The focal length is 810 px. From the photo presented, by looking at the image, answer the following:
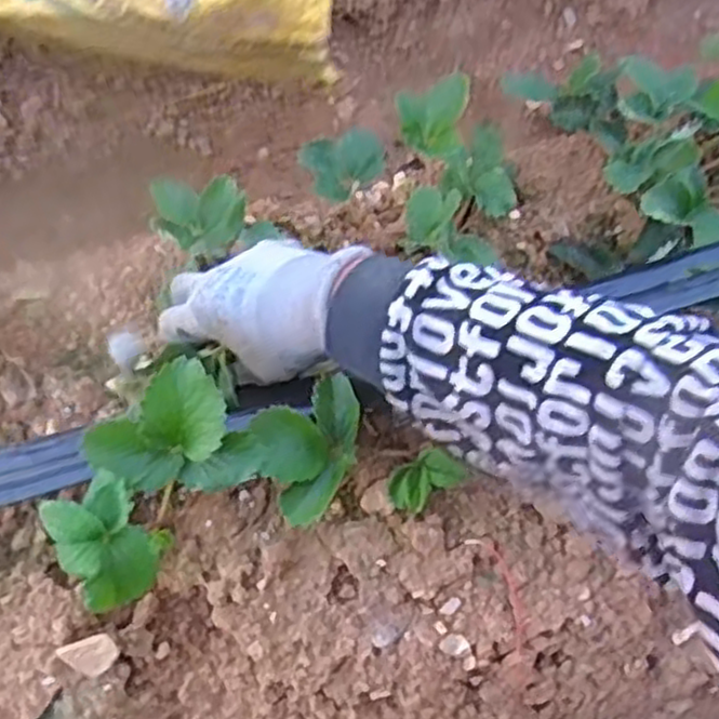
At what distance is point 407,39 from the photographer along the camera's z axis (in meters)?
1.075

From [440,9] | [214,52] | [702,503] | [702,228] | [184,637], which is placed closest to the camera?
[702,503]

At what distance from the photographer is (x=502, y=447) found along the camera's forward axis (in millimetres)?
416

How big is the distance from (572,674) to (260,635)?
8.63 inches

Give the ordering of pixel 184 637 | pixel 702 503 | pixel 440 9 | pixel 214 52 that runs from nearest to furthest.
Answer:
pixel 702 503, pixel 184 637, pixel 214 52, pixel 440 9

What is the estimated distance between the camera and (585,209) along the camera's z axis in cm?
62.8

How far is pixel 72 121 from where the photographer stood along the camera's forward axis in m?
1.028

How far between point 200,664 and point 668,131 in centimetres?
48.6

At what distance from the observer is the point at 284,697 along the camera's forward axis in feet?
1.655

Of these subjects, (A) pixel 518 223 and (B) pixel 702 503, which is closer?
(B) pixel 702 503

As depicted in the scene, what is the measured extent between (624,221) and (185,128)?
0.610 metres

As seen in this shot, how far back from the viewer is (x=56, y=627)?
1.552 feet

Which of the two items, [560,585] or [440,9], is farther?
[440,9]

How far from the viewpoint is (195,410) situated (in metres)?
0.453

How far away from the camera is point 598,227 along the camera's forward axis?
628 mm

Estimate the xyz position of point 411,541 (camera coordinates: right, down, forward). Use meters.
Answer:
(0.033, 0.115, 0.505)

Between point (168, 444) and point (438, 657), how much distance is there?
8.44 inches

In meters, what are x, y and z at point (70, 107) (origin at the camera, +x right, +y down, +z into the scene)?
(-0.348, -0.301, 1.027)

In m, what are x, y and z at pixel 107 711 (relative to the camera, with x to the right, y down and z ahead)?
(-0.152, 0.213, 0.481)

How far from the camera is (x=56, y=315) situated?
0.588 meters

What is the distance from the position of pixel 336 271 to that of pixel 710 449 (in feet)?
0.738

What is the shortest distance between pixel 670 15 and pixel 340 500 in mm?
899

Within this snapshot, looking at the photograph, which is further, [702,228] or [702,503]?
[702,228]
